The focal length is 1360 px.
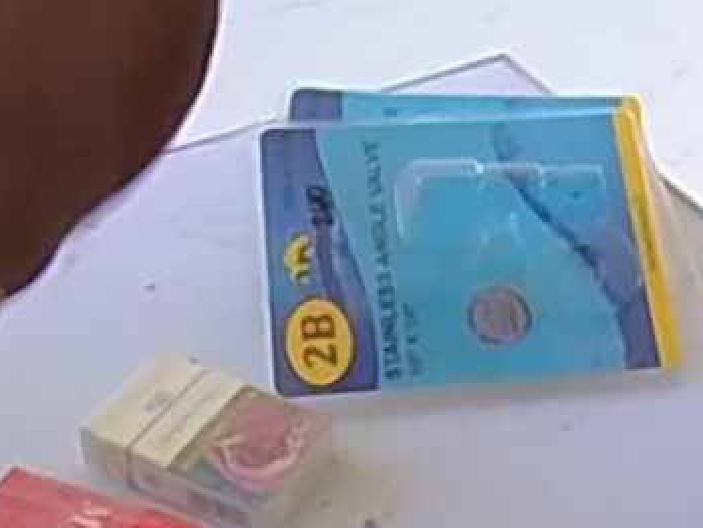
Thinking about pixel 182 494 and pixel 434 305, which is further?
pixel 434 305

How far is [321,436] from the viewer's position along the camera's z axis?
1.853ft

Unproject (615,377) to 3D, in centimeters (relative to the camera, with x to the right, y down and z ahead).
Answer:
(11.8, 5.1, 60.0)

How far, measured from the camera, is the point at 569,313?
616 millimetres

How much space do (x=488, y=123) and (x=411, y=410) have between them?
0.152 meters

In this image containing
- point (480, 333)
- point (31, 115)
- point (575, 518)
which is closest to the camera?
point (31, 115)

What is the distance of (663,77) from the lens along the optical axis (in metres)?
2.414

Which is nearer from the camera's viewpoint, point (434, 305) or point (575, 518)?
point (575, 518)

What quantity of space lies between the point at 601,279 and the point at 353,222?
118 mm

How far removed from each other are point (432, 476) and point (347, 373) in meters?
0.063

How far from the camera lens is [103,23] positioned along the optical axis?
0.674 feet

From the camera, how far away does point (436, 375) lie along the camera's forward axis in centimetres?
60.0

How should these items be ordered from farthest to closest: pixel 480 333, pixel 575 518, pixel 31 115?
1. pixel 480 333
2. pixel 575 518
3. pixel 31 115

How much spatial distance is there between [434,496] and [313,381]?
79 millimetres

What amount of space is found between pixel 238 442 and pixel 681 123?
1.937 m

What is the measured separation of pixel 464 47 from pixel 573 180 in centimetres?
180.3

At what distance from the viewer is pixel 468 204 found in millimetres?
622

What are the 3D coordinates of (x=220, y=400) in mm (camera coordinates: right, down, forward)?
(-55, 57, 577)

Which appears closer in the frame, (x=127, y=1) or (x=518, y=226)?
(x=127, y=1)

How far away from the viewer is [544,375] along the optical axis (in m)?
0.601

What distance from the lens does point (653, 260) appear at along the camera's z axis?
2.047ft

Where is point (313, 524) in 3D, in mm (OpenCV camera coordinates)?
(-15, 105, 548)

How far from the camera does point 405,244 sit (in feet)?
2.058
